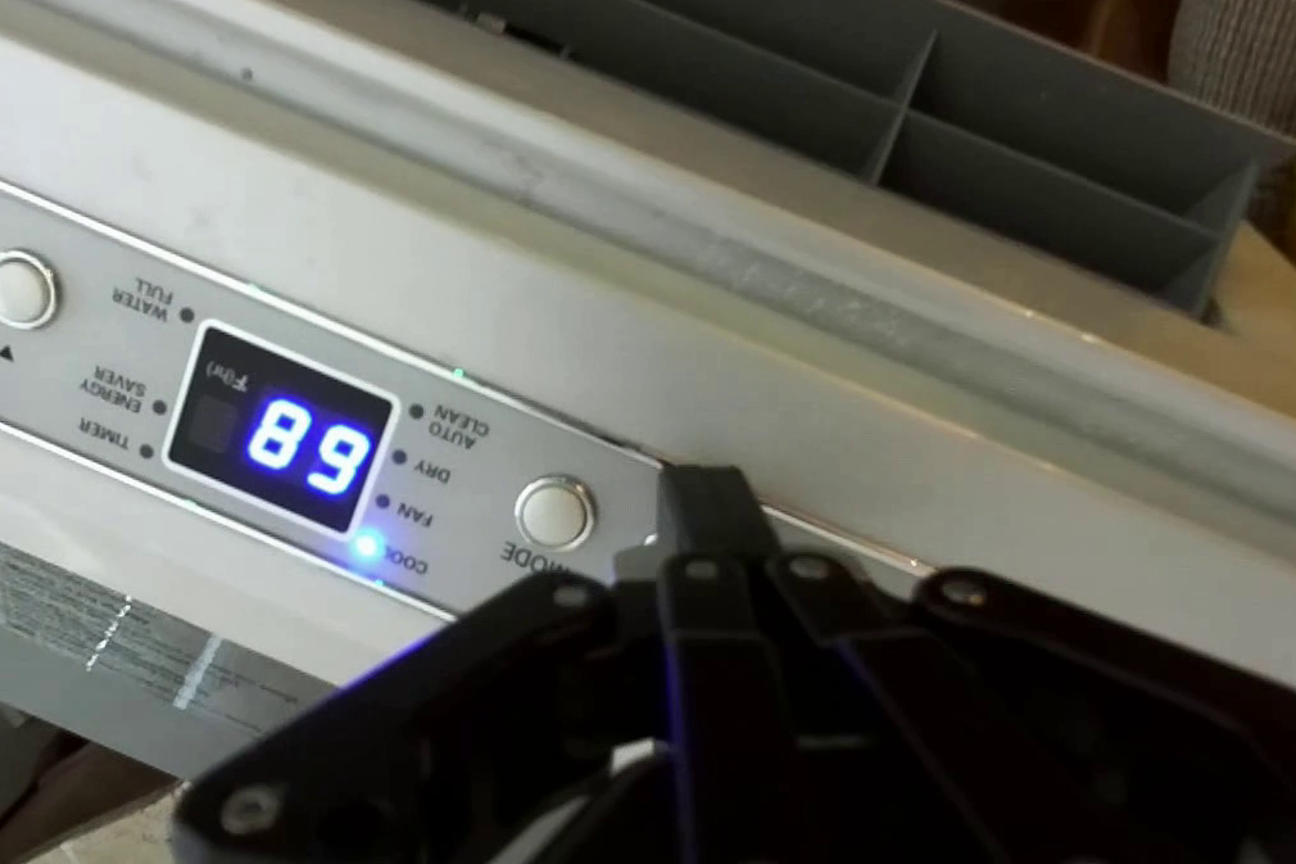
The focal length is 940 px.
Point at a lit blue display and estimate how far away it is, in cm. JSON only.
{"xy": [284, 426], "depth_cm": 18.7}
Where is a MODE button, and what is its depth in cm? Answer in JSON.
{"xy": [553, 514], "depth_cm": 18.4}
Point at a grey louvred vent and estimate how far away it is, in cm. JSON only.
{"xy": [905, 108], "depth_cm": 21.8}
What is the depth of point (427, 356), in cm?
18.1
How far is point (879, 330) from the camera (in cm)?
18.3
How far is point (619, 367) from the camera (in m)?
0.178
